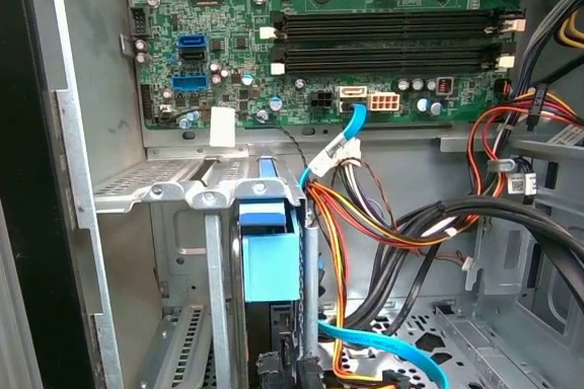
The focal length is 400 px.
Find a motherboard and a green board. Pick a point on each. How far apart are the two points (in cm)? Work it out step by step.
Motherboard: pixel (287, 52), depth ~ 25.6 cm
Green board: pixel (233, 21), depth ~ 25.7 cm
Difference across the image ~ 4.0 cm
Depth difference = 25.7 - 25.6 = 0.1 cm
Distance = sqrt(difference across the image**2 + depth difference**2) = sqrt(4.0**2 + 0.1**2) = 4.0 cm
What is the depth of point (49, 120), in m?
0.12
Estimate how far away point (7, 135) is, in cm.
12.1
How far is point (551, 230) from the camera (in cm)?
20.6
